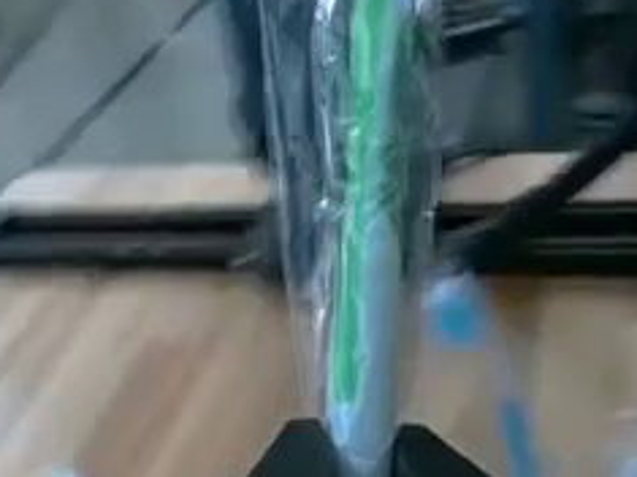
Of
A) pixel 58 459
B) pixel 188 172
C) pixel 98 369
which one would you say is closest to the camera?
pixel 58 459

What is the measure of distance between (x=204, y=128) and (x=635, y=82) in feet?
9.168

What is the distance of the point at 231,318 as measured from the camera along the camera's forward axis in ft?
2.294

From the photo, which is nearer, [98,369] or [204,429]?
[204,429]

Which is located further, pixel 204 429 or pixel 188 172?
pixel 188 172

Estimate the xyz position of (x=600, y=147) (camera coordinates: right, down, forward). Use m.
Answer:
(0.187, -0.059, 0.602)

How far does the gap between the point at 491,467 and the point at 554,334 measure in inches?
5.16

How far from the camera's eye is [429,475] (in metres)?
0.088

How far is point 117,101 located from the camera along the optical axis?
11.150ft

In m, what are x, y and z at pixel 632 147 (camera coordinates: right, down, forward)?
(0.204, -0.058, 0.590)

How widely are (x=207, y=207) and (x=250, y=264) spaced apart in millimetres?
128

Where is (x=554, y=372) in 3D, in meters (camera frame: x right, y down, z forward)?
(0.155, 0.089, 0.580)

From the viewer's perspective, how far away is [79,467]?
1.904 ft

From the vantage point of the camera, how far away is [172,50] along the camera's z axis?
12.507 ft

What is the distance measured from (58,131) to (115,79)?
0.465 meters

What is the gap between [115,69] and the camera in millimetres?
3849

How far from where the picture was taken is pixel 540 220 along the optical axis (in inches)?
25.41

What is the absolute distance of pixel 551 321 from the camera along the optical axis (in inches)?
24.63

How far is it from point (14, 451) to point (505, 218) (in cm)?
39.5

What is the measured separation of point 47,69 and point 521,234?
3.684m

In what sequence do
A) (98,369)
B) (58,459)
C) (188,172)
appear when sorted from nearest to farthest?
(58,459) → (98,369) → (188,172)

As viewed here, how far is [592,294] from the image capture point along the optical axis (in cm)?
64.5
